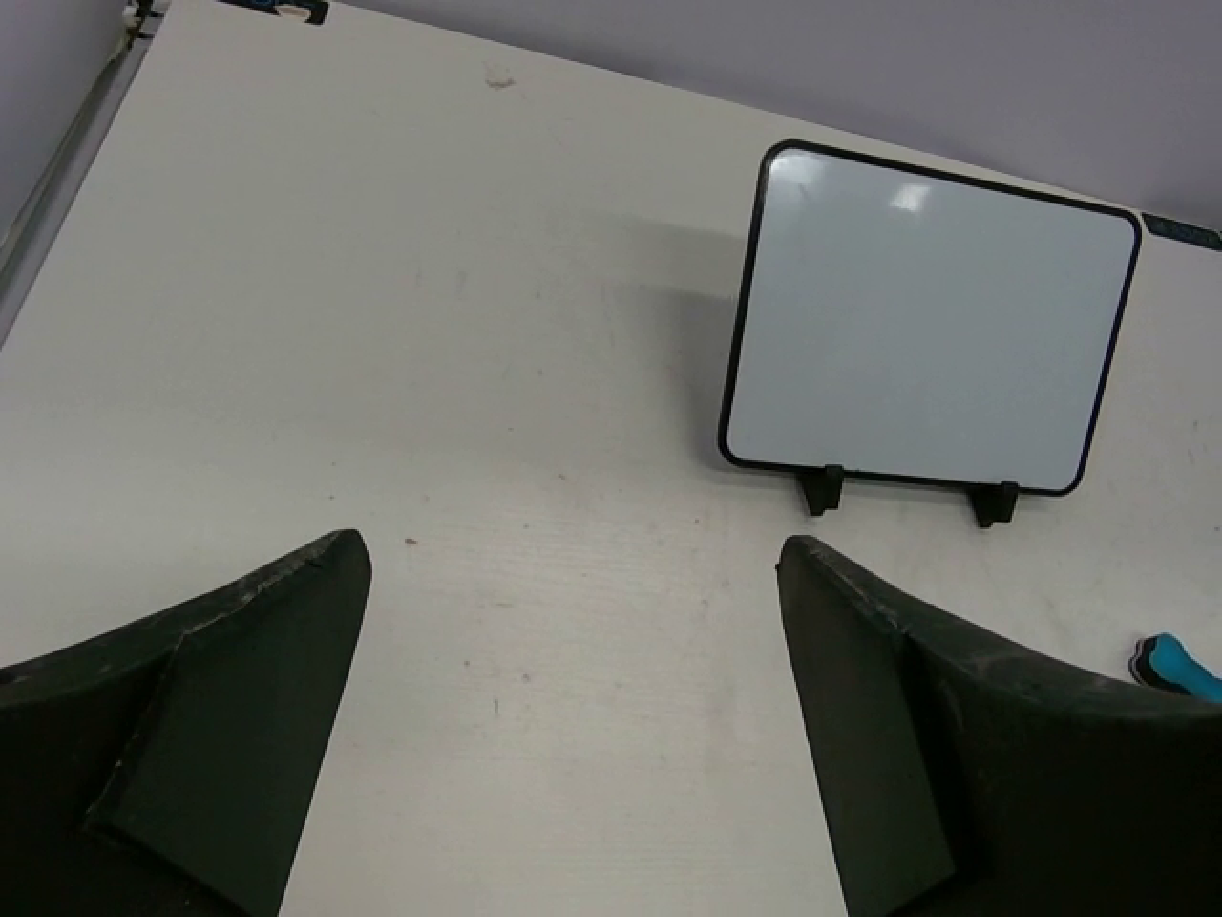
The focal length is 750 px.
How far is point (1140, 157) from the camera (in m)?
0.78
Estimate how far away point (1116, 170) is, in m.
0.80
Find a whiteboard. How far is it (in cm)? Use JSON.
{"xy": [927, 329], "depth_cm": 51.2}
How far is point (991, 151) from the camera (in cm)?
78.1
